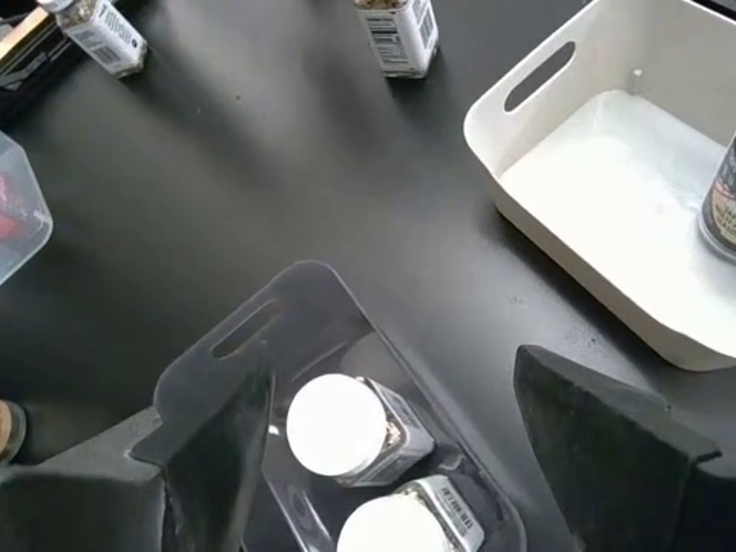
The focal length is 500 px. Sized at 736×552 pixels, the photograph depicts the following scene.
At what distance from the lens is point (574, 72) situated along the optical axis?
323 mm

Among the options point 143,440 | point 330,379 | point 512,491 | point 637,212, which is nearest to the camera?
point 143,440

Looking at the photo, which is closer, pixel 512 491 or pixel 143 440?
pixel 143 440

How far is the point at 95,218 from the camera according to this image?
49.3 cm

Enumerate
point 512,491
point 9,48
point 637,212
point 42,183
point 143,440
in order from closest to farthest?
point 143,440, point 512,491, point 637,212, point 42,183, point 9,48

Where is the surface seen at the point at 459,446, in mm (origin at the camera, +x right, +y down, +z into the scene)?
(56, 106, 307)

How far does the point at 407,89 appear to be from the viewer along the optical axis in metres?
0.42

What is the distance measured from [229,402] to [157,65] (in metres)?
0.58

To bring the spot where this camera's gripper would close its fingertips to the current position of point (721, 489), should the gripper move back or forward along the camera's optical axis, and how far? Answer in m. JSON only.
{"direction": "back", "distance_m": 0.055}

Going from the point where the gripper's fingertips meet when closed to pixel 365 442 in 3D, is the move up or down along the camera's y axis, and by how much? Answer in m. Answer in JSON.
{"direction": "down", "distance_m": 0.054}

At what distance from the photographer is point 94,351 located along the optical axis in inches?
16.93

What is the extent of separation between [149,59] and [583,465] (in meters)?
0.63

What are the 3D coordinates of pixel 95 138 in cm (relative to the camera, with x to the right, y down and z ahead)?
(-30.6, -15.4, 54.0)

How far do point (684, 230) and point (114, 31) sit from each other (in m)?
0.56

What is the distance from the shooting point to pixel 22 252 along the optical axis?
493 mm

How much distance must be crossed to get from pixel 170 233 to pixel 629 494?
445 millimetres

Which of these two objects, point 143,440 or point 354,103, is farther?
point 354,103

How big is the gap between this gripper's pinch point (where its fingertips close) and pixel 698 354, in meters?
0.20

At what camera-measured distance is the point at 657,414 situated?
71 mm

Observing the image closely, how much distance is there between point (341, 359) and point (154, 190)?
27.1 centimetres

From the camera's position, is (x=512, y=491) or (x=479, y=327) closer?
(x=512, y=491)

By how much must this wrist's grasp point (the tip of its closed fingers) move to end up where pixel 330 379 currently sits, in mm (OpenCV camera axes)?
(-24, 30, 123)

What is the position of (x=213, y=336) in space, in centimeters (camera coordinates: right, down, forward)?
(-9.5, 3.7, 29.8)

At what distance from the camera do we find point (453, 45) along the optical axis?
42.1cm

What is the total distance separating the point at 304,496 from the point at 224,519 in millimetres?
269

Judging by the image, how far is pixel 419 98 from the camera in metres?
0.41

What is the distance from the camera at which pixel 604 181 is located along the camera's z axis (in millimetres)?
333
